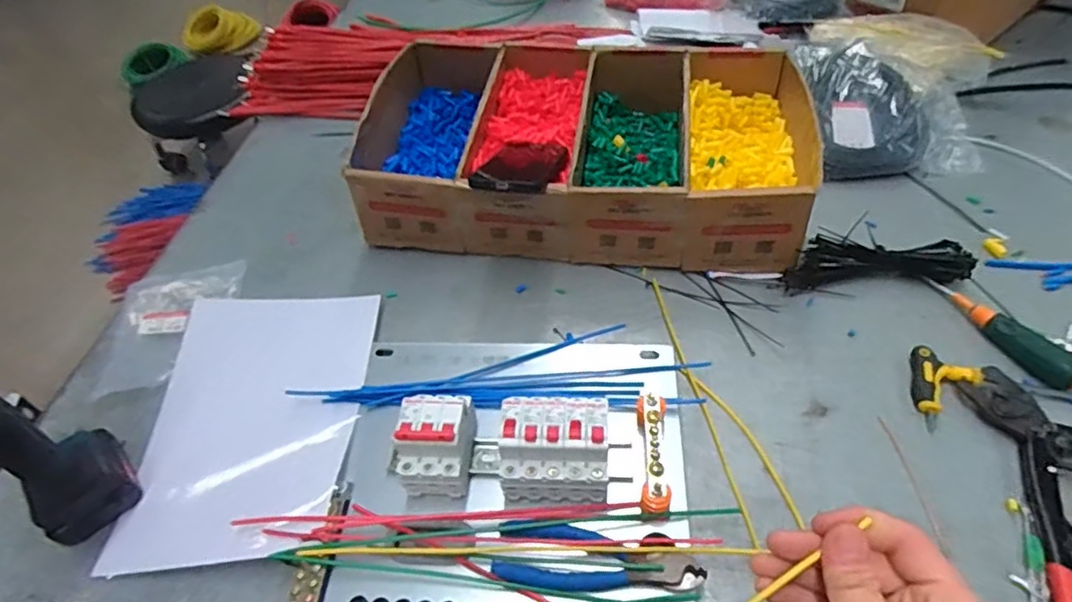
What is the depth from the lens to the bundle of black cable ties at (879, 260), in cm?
67.6
